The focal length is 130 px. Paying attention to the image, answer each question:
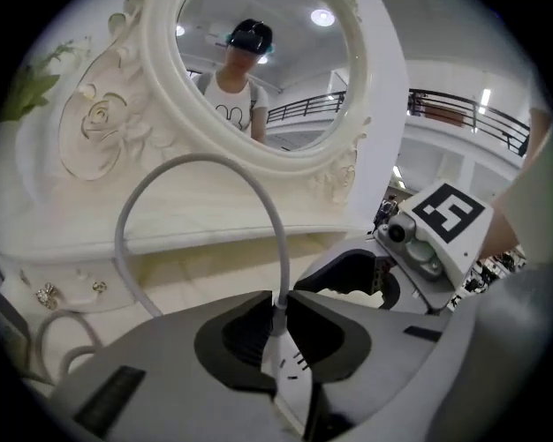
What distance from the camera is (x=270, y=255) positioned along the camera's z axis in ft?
0.844

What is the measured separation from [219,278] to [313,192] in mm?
285

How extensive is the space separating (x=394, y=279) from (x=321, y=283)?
0.077m

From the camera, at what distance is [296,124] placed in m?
3.600

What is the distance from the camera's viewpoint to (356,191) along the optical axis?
471 millimetres

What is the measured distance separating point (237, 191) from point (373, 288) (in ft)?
0.826

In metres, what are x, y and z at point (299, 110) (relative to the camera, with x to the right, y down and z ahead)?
(0.720, -3.615, 3.597)

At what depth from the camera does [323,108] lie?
308.4 cm

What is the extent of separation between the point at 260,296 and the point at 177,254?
0.173m

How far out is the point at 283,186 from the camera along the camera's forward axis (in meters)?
0.272

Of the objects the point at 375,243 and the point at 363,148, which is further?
the point at 363,148

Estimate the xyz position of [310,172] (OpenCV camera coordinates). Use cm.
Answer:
(7.5, -10.9, 28.2)

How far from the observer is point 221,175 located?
195 mm

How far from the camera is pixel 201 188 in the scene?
0.607 ft

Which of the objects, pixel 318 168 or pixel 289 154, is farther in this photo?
pixel 318 168

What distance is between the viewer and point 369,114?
296mm

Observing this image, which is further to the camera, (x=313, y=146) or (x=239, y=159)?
(x=313, y=146)

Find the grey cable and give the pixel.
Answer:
(205, 159)

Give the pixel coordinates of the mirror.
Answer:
(157, 102)
